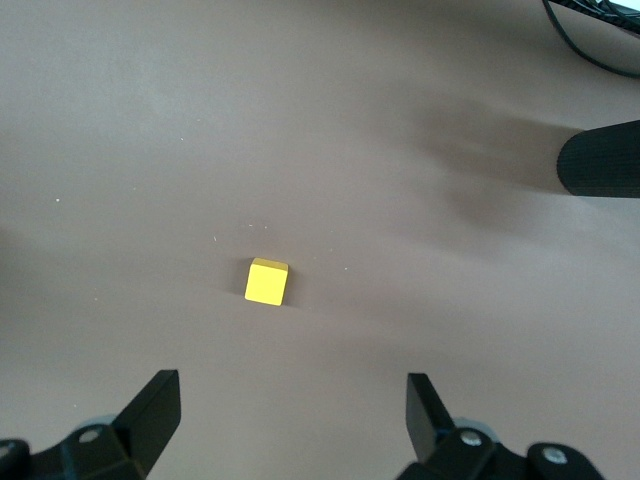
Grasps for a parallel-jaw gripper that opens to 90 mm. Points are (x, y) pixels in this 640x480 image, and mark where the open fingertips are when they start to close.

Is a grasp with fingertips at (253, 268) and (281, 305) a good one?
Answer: No

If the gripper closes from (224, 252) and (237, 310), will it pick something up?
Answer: No

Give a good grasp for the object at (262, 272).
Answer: [[243, 274], [292, 284]]

